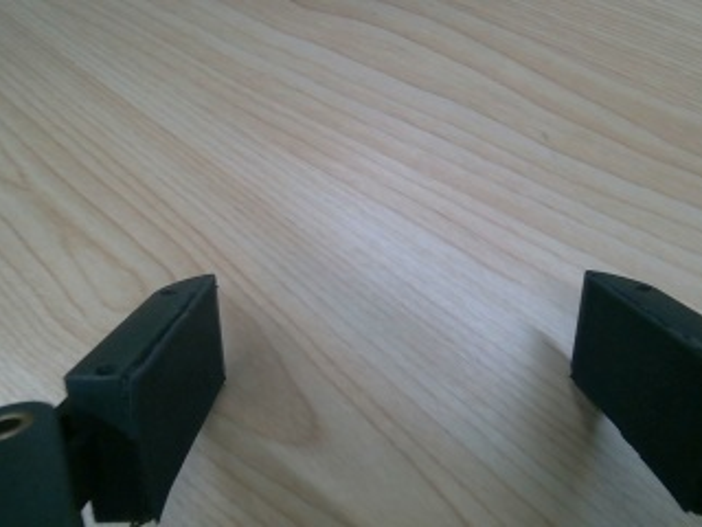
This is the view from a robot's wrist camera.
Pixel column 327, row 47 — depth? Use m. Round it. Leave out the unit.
0.16
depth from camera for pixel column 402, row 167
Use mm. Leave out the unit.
131
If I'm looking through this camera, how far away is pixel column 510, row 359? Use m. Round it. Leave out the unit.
0.10
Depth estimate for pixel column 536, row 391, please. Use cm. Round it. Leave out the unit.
10
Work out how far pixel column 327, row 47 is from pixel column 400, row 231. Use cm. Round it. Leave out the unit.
8
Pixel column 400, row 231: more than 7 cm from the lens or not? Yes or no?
yes
